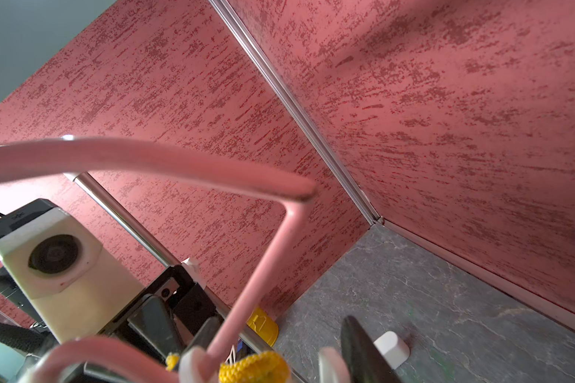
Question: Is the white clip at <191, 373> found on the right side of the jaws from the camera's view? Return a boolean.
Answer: False

